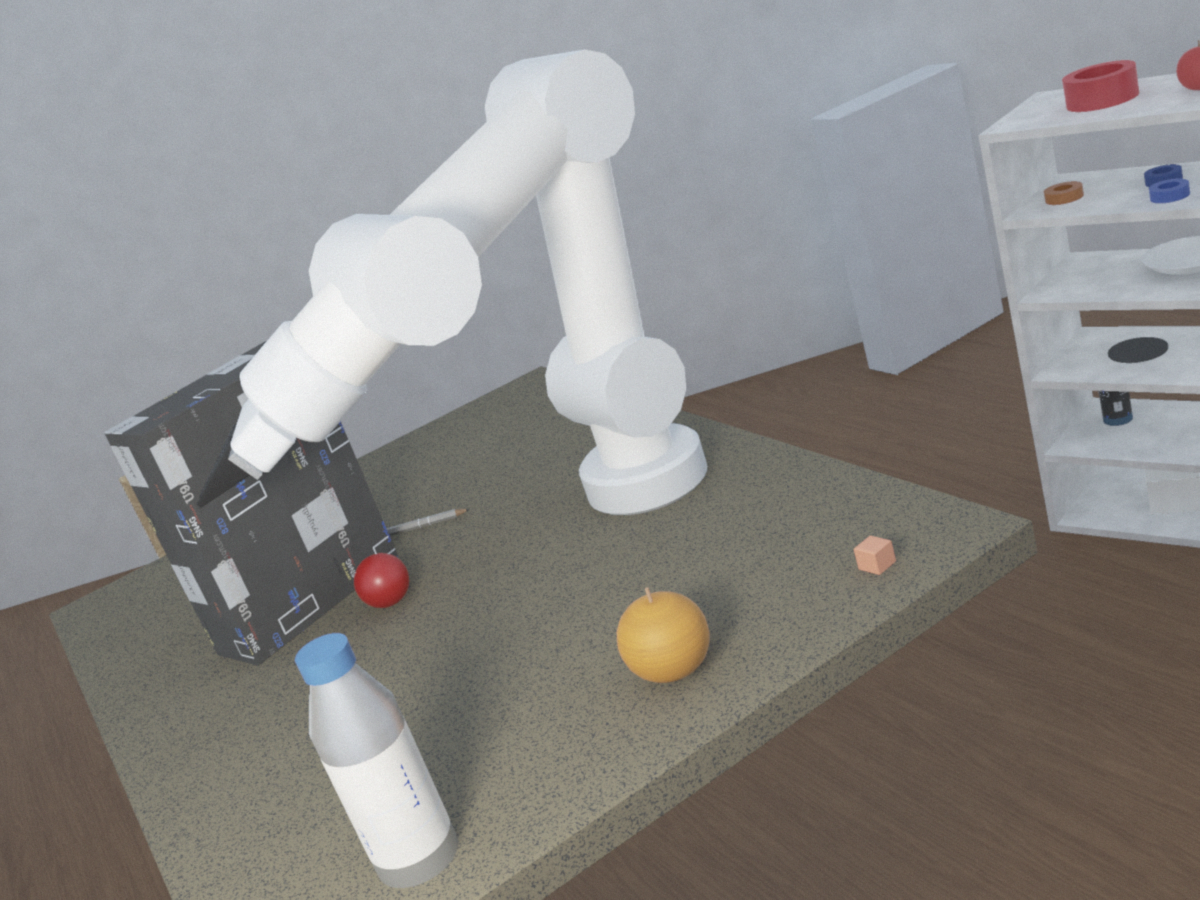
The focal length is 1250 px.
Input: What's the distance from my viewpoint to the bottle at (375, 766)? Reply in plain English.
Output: The bottle at (375, 766) is at a depth of 68.9cm.
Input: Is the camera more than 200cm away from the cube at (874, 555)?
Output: Nope.
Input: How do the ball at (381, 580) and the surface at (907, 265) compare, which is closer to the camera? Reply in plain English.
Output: Looking at the ball at (381, 580) and the surface at (907, 265), what sits nearer the lens is the ball at (381, 580).
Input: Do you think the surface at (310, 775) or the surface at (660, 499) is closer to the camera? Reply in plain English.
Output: Measured from the camera, the closer of the surface at (310, 775) and the surface at (660, 499) is the surface at (310, 775).
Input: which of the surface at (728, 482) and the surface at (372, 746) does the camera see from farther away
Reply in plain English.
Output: Between the surface at (372, 746) and the surface at (728, 482), the one that lies farther from the camera is the surface at (728, 482).
